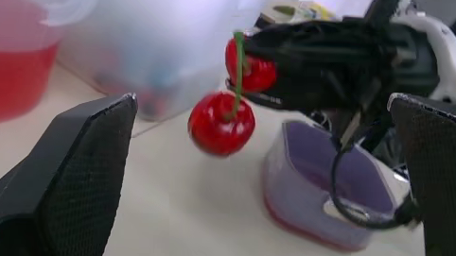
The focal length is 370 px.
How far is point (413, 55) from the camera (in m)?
0.189
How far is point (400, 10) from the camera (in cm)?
19.6
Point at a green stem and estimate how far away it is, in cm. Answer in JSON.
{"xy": [239, 37], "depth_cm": 17.1}
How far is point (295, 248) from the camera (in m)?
0.414
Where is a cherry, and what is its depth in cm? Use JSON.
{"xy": [220, 129], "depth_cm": 14.4}
